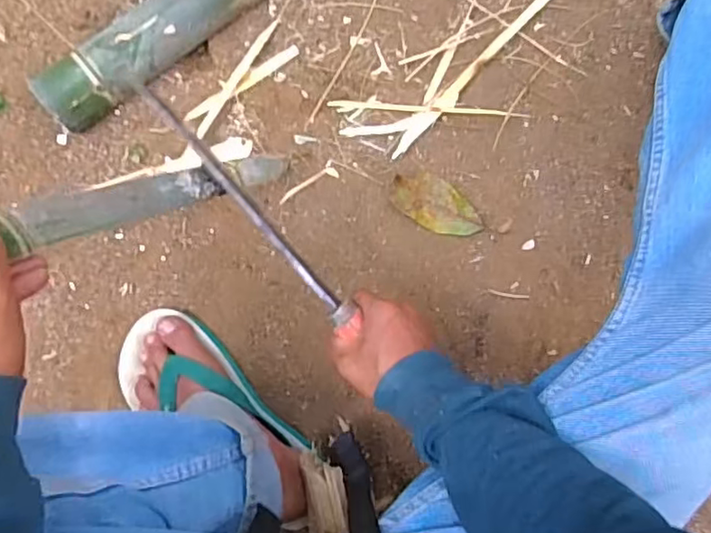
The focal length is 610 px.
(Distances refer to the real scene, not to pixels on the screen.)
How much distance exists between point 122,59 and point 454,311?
1.348 ft

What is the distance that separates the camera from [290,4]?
26.25 inches

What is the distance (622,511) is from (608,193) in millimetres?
403

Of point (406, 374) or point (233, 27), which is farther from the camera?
point (233, 27)

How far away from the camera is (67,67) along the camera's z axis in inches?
25.40

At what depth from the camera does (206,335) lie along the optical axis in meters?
0.64

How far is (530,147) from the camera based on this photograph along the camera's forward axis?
66.3 cm

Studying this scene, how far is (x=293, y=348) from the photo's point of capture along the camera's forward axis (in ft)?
2.18

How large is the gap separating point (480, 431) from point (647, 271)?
0.18 metres

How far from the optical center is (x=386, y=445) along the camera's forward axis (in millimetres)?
650

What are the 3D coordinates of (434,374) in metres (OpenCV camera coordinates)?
(0.061, 0.082, 0.454)

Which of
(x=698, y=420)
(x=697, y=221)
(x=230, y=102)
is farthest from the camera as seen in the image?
(x=230, y=102)

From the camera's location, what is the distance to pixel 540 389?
47.1 cm

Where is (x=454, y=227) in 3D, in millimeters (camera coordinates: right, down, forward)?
(110, -41, 657)

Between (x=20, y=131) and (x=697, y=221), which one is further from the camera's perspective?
(x=20, y=131)

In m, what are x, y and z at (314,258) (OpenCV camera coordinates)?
(-0.039, -0.008, 0.666)

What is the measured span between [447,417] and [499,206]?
0.30m

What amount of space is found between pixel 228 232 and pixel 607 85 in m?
0.44

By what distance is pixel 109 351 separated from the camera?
0.67m

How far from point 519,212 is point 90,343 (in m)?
0.47

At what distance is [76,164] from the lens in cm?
67.2

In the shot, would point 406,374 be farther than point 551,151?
No

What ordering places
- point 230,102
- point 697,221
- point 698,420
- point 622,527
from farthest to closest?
1. point 230,102
2. point 697,221
3. point 698,420
4. point 622,527
